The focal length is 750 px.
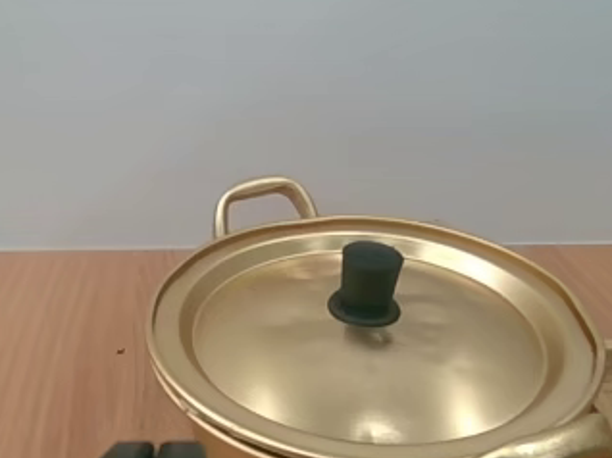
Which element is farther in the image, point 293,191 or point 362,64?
point 362,64

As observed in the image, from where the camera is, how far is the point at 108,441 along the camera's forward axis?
1.071 feet

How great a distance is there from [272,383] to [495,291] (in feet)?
0.382

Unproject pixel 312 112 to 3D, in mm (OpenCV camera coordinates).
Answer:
(3, -70, 465)

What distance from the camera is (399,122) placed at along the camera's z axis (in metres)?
0.474

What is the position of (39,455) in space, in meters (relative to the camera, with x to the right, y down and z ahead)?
(-0.118, 0.100, 0.316)

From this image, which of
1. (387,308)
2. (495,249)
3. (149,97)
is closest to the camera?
(387,308)

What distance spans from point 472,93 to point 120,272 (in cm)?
24.2

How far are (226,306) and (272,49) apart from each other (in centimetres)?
19.8

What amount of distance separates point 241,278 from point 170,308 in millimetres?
41

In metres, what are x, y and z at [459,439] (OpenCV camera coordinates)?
(0.047, 0.065, 0.232)

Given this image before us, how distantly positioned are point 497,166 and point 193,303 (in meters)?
0.264

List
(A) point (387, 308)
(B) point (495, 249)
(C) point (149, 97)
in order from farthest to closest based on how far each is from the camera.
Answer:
(C) point (149, 97)
(B) point (495, 249)
(A) point (387, 308)

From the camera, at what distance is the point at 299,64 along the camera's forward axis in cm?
45.1

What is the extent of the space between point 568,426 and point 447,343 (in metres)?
0.070

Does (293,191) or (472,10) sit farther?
(472,10)

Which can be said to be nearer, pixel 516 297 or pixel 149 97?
pixel 516 297

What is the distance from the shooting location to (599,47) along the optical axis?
0.468m

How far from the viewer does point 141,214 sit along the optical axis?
1.580 feet

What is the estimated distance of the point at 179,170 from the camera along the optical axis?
47.2 centimetres

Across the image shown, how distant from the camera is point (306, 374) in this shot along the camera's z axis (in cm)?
26.0

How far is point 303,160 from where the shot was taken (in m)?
0.478

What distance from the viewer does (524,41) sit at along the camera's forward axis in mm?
461
